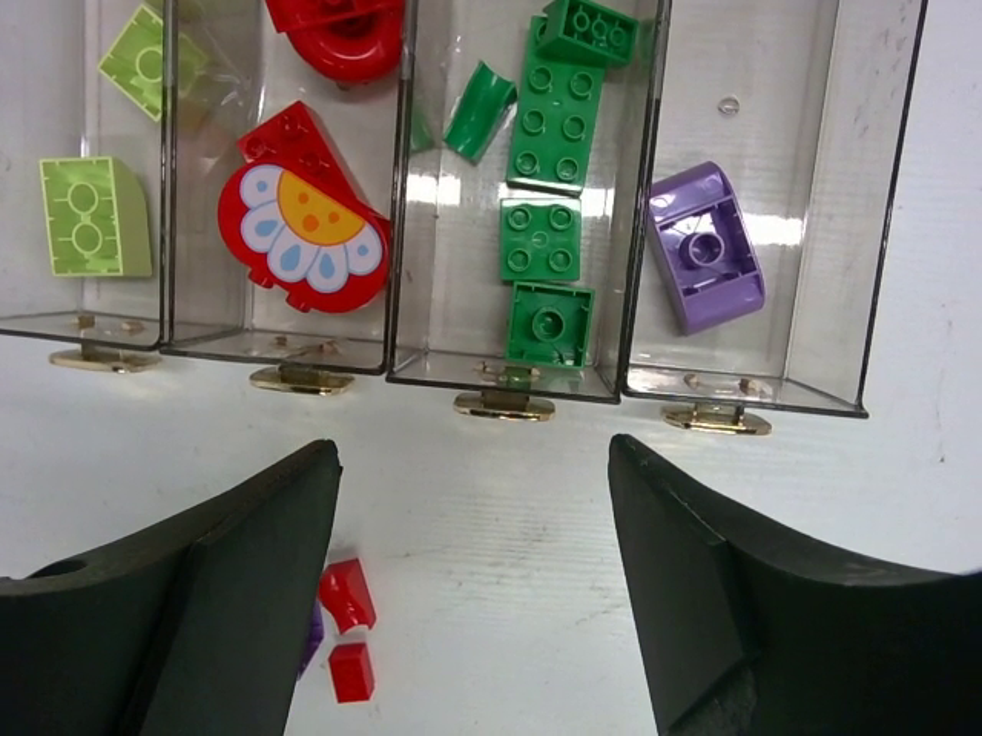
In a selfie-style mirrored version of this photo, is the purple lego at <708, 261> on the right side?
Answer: no
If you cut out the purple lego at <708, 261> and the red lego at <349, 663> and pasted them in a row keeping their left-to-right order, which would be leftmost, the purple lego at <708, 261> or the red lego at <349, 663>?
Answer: the red lego
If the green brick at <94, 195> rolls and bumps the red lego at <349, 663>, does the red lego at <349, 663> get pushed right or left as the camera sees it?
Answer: right
